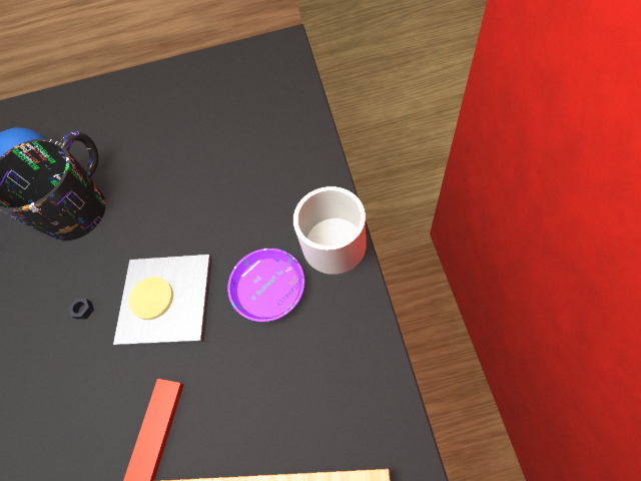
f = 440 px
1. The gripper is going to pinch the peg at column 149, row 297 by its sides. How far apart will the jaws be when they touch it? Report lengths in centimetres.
4.4
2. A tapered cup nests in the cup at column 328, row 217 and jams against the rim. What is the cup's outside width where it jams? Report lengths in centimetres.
5.9
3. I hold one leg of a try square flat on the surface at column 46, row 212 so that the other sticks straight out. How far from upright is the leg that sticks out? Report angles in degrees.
86
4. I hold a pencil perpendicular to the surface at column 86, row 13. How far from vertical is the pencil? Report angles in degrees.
90
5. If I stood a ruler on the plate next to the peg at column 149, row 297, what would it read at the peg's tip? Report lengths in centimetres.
0.6
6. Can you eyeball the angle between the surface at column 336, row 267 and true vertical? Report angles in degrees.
0
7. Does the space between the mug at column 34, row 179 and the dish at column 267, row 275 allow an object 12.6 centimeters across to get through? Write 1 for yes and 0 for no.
1
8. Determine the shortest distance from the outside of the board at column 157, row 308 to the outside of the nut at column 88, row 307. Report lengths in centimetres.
3.4
